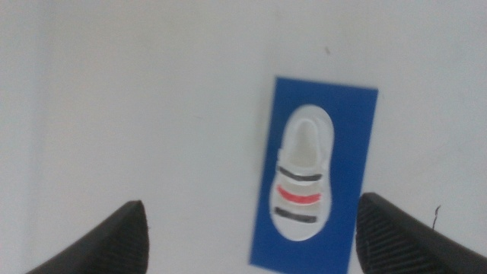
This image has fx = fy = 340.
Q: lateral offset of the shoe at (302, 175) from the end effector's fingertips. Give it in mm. Right: 50 millimeters
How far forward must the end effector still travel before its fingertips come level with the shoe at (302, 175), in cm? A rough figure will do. About 18 centimeters
